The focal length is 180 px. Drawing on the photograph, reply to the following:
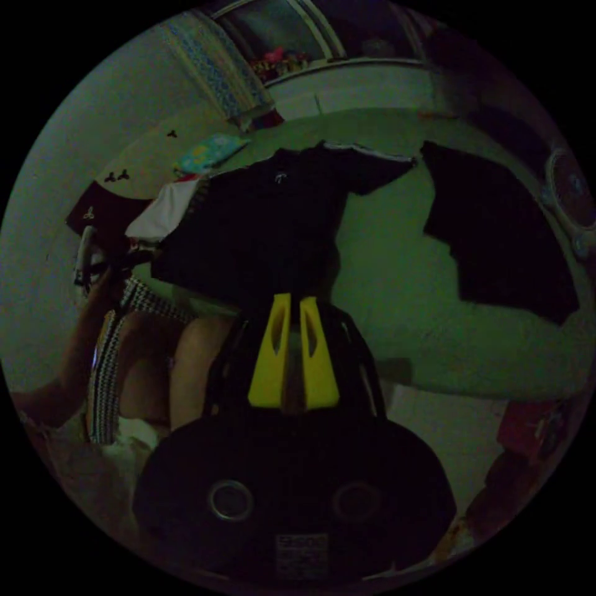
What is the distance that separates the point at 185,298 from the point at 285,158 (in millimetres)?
642

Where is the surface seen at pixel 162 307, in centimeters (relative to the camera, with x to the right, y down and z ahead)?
(-79.3, 2.3, 83.5)

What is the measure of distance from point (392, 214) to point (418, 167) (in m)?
0.23

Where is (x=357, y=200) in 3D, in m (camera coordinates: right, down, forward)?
(0.132, -0.235, 0.352)

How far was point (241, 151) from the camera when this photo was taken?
41.42 inches

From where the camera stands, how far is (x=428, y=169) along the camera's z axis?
0.31 metres

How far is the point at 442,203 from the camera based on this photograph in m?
0.25

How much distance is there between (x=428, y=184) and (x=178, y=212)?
839 mm

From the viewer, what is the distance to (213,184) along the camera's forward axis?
0.63 meters

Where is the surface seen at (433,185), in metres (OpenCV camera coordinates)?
(0.314, -0.278, 0.286)

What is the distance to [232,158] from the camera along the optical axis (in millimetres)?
1024

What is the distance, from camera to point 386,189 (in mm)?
336

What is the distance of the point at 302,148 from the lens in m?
0.62

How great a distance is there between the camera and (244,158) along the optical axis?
878mm

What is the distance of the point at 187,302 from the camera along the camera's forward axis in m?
0.54
